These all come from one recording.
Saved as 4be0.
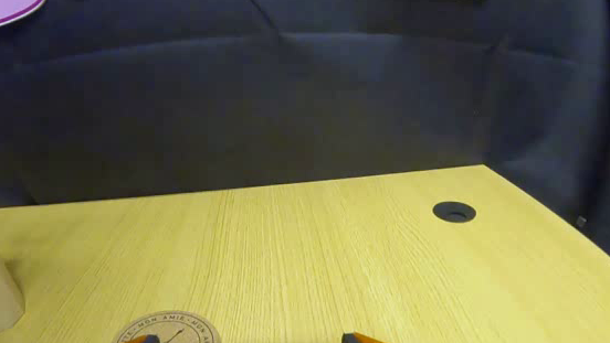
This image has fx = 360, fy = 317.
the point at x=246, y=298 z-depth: 0.30 m
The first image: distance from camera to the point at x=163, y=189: 0.50 m
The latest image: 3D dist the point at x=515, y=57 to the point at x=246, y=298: 0.51 m
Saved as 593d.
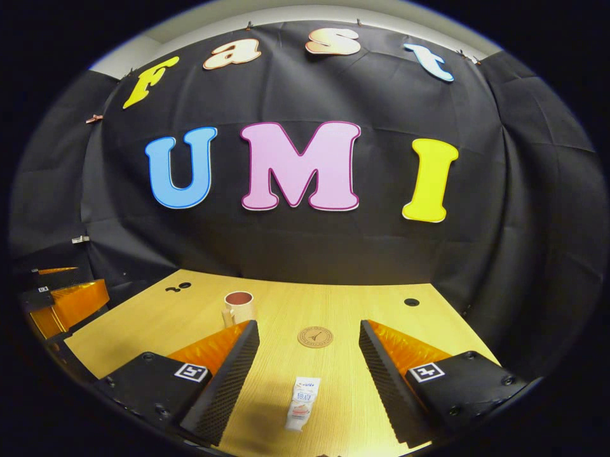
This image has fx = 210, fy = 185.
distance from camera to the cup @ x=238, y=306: 0.45 m
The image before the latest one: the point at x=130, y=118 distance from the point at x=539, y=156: 0.64 m
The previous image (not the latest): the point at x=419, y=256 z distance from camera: 0.34 m
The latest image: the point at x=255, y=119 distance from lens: 0.54 m
